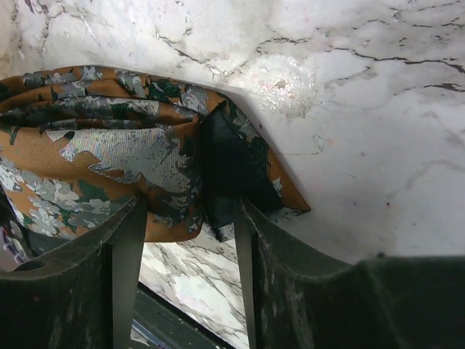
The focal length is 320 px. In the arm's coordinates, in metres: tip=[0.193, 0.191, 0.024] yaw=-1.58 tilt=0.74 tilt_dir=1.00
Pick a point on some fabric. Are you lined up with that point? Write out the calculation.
Fabric: at (76, 139)
Spot straight below the gripper: (193, 202)
Gap right in the image ≈ -0.031 m
Gap up in the image ≈ 0.036 m
Image right, in the arm's axes = (cos(yaw), sin(yaw)) = (cos(-1.58), sin(-1.58)) = (-0.009, -1.000)
Image up, in the arm's axes = (-sin(yaw), cos(yaw)) = (1.000, -0.009)
Move = gap right × image right + gap up × image up = -0.031 × (-0.009, -1.000) + 0.036 × (1.000, -0.009) = (0.036, 0.031) m
Target = tip + move = (0.193, 0.191) + (0.036, 0.031) = (0.229, 0.222) m
Length of the move = √(0.036² + 0.031²) = 0.048 m
Lined up (within 0.02 m)? 0.048 ≥ 0.02, so no
